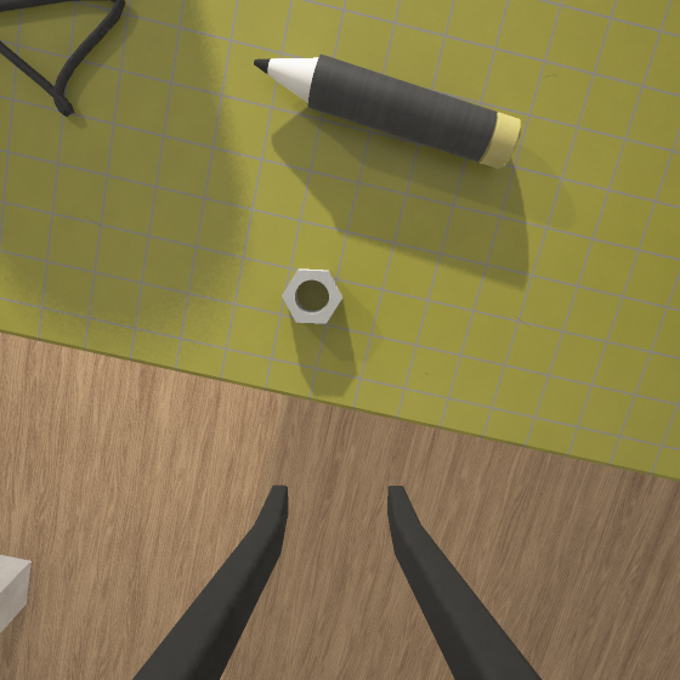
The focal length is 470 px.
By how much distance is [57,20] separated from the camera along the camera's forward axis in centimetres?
16.5

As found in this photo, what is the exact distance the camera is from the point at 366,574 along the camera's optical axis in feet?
3.594

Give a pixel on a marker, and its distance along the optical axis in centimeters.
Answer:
(398, 107), 15.4 centimeters

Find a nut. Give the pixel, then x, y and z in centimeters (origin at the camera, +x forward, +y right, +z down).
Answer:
(305, 312), at (17.4, -1.3, -1.0)

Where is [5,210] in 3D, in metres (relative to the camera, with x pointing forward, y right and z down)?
(0.177, -0.125, -0.048)

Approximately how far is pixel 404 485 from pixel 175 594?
599mm

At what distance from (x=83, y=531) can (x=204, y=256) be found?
114.2 cm

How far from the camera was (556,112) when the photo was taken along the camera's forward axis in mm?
170

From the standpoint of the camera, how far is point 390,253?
7.08 inches

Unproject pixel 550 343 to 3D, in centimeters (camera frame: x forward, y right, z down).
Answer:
(18.6, 8.3, 0.1)

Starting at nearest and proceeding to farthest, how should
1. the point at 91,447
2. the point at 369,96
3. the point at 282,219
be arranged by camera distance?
the point at 369,96 → the point at 282,219 → the point at 91,447

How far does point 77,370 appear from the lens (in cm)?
100.3

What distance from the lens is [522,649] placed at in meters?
1.133

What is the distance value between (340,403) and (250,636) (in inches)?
46.42

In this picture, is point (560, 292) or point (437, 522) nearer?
point (560, 292)

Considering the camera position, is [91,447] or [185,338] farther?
[91,447]

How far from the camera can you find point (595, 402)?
191mm

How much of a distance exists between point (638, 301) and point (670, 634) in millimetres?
1361

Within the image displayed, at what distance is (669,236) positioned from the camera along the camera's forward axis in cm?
17.8
